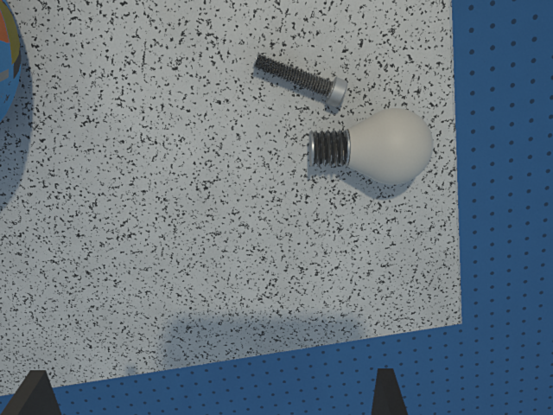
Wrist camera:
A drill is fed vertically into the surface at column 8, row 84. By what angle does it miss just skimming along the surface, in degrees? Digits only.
13
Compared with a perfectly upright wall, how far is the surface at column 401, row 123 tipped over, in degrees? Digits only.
41
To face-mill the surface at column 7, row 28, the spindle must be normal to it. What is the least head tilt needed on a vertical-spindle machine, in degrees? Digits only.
74
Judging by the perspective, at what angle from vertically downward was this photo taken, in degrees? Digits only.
22
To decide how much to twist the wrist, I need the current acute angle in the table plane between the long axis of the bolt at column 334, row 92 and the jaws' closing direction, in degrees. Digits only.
21
